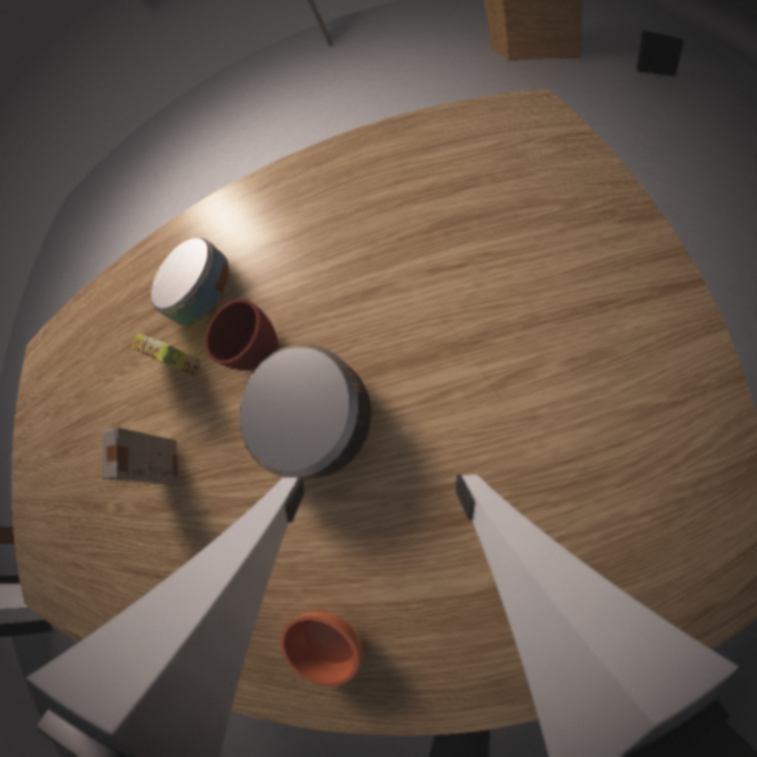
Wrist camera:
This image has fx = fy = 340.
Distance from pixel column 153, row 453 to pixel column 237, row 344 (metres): 0.116
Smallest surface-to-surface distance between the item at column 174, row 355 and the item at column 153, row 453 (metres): 0.060
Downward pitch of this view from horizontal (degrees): 67
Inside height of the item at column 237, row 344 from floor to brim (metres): 0.033
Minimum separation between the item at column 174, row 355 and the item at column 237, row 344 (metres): 0.041
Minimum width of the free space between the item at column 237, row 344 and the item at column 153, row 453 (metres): 0.090
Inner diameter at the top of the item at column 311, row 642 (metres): 0.049
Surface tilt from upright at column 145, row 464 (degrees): 0
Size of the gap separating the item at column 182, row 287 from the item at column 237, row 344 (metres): 0.053
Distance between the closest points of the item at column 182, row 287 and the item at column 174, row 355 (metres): 0.026
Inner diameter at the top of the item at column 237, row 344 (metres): 0.046
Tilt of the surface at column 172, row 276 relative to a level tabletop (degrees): 0
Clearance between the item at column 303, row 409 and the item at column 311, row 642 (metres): 0.089
